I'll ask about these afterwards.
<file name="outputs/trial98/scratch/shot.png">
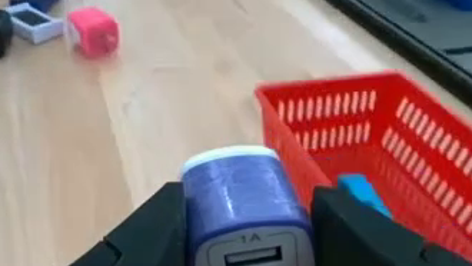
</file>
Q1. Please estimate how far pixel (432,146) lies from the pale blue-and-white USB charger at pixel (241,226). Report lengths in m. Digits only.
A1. 0.243

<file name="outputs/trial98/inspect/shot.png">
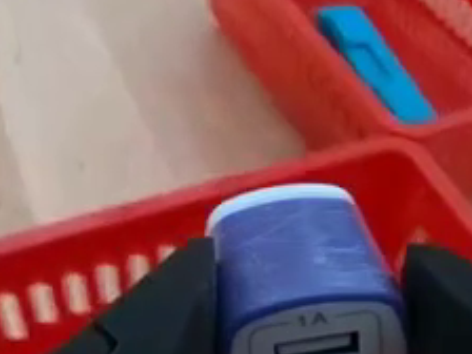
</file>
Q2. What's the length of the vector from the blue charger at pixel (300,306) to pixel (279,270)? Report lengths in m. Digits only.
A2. 0.007

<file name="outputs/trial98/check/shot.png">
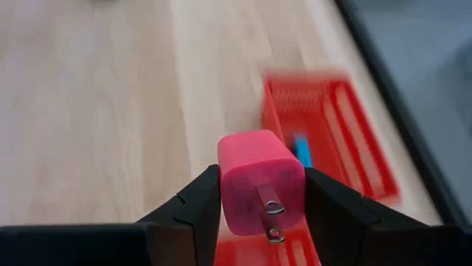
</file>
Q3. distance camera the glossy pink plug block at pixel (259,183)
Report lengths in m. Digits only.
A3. 0.090

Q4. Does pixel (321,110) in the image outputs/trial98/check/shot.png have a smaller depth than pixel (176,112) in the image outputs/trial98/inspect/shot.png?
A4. no

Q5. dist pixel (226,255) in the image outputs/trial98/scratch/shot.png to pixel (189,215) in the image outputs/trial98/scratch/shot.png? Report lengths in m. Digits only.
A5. 0.012

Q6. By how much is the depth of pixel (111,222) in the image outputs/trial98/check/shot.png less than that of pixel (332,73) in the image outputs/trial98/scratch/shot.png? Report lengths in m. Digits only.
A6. 0.226

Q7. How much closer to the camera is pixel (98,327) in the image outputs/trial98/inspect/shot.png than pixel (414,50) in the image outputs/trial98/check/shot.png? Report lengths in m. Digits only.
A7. 1.518

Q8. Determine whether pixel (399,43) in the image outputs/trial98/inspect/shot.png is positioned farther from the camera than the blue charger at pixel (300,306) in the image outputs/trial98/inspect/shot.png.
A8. yes

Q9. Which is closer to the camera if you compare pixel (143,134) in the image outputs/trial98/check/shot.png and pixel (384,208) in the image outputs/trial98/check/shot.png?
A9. pixel (384,208) in the image outputs/trial98/check/shot.png

